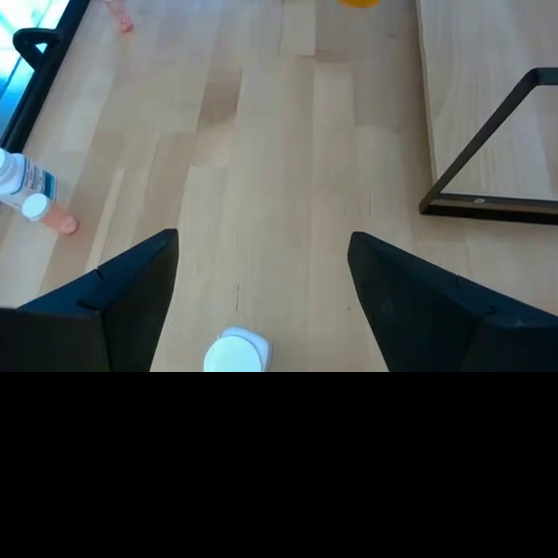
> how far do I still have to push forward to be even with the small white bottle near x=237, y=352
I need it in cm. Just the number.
7.7
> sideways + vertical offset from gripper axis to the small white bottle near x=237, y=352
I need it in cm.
left 0.9; down 12.5
